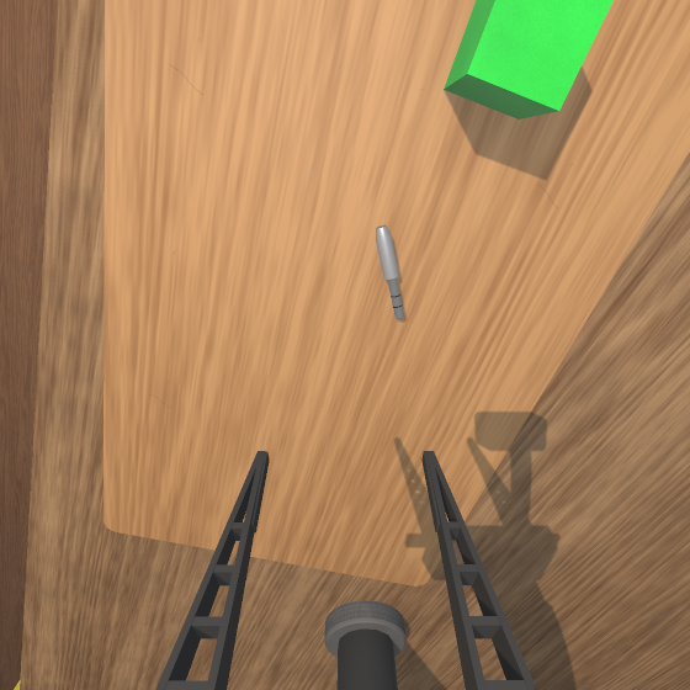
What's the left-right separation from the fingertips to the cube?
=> 7.7cm right
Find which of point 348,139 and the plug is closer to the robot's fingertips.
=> the plug
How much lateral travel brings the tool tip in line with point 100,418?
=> 19.8cm left
